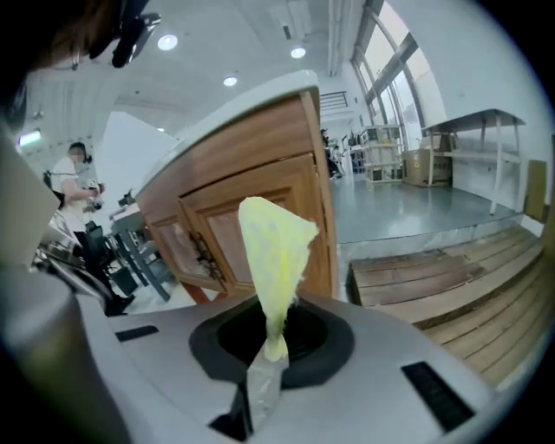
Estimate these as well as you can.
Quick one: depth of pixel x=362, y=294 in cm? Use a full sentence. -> The depth at pixel x=362, y=294 is 41.0 centimetres.
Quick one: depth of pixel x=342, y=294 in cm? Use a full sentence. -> The depth at pixel x=342, y=294 is 57.1 centimetres.
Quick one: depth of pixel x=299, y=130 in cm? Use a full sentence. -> The depth at pixel x=299, y=130 is 13.4 centimetres.
